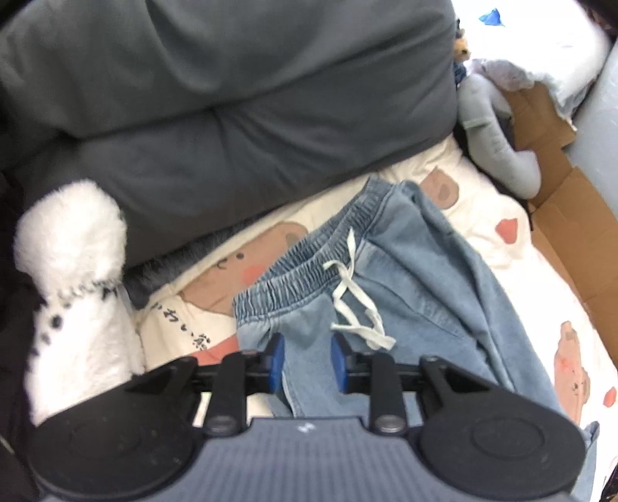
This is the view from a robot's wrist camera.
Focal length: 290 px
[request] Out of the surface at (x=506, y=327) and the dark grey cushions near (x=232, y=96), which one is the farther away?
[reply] The surface at (x=506, y=327) is the more distant one.
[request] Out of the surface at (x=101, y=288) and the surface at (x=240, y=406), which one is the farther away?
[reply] The surface at (x=101, y=288) is the more distant one.
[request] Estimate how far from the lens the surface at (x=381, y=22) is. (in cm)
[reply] Somewhere near 29.9 centimetres.
